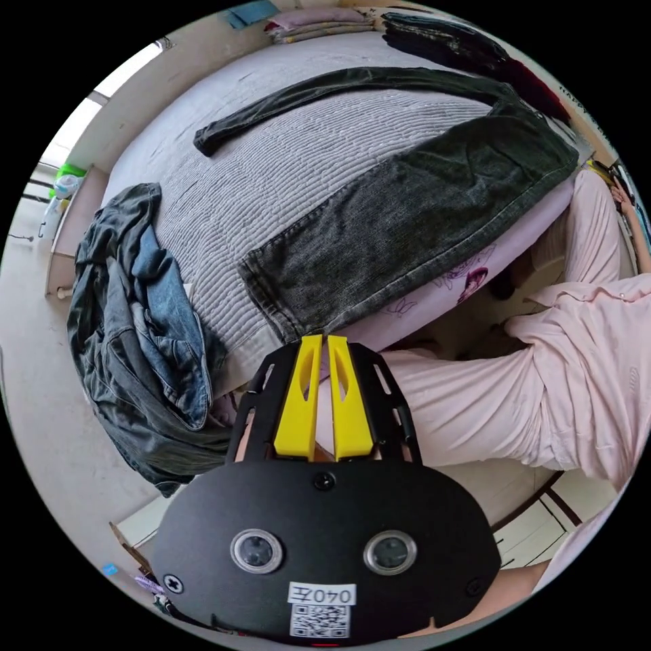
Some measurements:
By my estimate, the spot at (321, 305) is 22 cm from the camera.
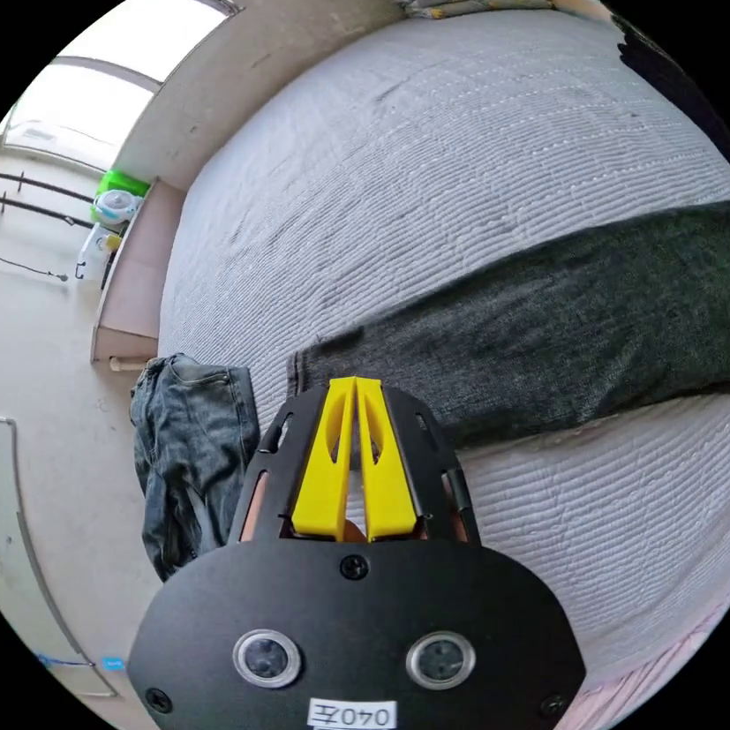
By my estimate, the spot at (286, 272) is 40 cm from the camera.
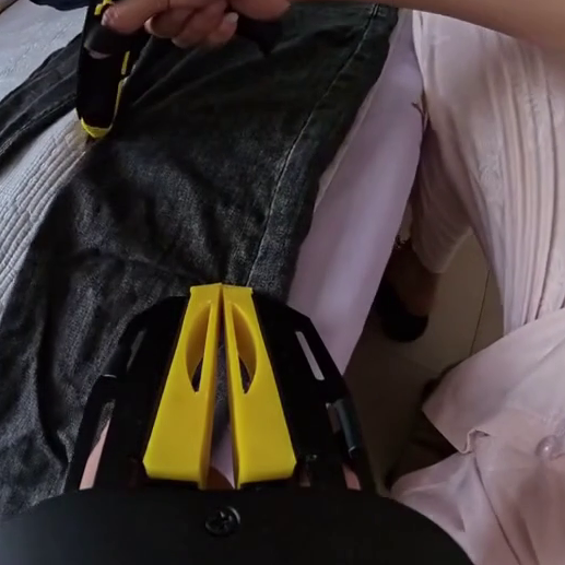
By my estimate, the spot at (268, 410) is 8 cm from the camera.
